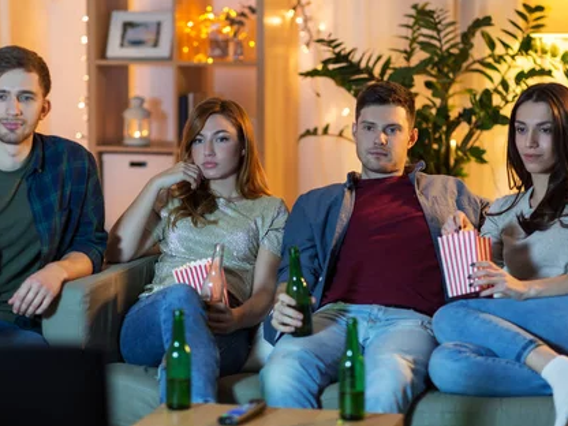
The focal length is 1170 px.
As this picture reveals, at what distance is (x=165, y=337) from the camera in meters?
2.88

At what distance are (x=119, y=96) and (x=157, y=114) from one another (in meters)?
0.25

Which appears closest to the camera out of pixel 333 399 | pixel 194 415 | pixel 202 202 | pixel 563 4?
pixel 194 415

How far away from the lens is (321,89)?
16.7ft

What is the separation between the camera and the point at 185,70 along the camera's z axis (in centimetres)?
526

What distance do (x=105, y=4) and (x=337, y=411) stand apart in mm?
3381

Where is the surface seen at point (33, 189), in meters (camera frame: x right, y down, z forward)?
(-0.67, -0.06, 3.12)

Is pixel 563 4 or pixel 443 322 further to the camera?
pixel 563 4

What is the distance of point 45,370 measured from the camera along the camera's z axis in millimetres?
1147

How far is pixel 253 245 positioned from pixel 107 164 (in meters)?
2.22

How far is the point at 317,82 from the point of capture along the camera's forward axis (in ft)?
17.4

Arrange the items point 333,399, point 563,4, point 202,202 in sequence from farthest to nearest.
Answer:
1. point 563,4
2. point 202,202
3. point 333,399

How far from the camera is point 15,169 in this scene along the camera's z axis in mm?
3138

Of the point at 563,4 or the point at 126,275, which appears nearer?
the point at 126,275

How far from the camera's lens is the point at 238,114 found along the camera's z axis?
3267 mm

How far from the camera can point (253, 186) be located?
328cm

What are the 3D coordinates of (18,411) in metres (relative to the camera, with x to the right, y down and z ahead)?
(-0.26, 0.19, 1.15)

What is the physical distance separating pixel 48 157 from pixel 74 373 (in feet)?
6.92

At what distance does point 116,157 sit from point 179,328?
9.95ft

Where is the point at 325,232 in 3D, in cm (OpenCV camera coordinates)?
(11, 5, 315)

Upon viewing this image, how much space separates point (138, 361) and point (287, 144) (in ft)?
7.93

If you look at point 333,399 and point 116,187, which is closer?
point 333,399

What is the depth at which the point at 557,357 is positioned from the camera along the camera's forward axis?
2.65 meters
